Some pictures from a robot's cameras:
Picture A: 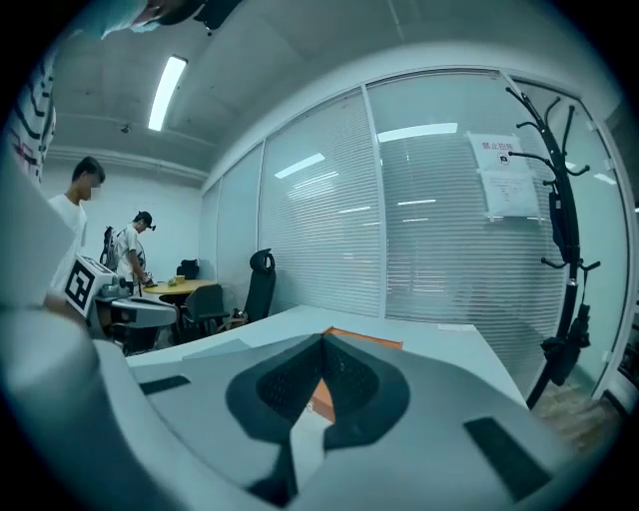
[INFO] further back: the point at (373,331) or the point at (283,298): point at (283,298)
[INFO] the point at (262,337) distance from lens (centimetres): 56.2
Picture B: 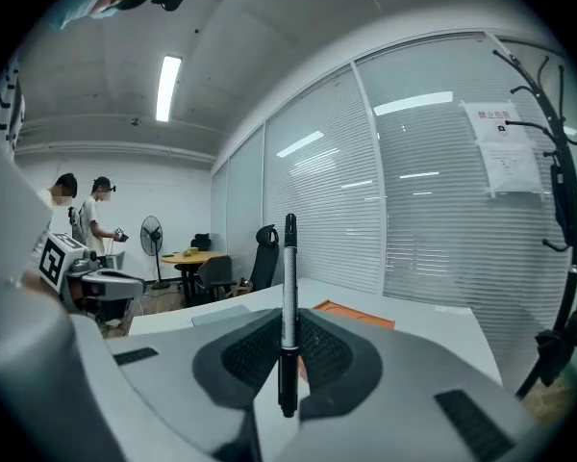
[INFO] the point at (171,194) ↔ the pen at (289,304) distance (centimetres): 375.4
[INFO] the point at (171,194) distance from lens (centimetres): 267.4
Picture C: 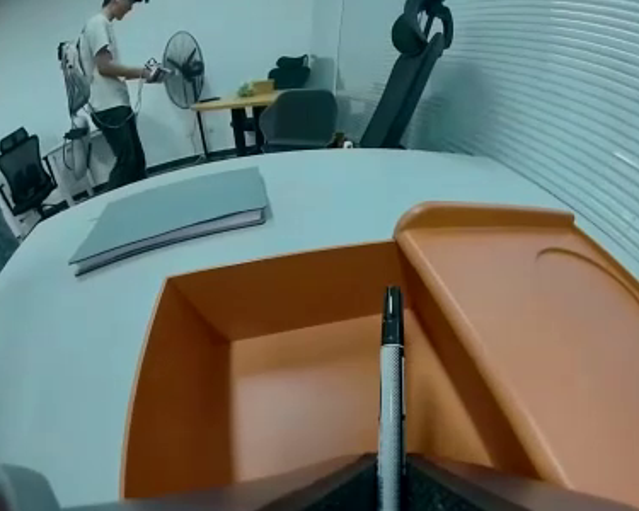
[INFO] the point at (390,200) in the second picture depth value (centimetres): 65.4
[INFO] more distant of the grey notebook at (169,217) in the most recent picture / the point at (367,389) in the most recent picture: grey notebook at (169,217) in the most recent picture
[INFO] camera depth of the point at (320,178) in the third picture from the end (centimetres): 97.8
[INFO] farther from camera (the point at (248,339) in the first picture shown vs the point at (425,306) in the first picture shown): point at (425,306) in the first picture shown
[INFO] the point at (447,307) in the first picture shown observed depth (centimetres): 58.4
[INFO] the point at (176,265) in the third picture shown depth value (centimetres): 23.9
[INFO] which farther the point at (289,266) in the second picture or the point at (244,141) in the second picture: point at (244,141) in the second picture
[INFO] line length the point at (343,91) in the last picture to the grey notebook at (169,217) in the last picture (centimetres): 183.6
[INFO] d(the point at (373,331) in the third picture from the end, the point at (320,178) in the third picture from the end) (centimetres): 98.6
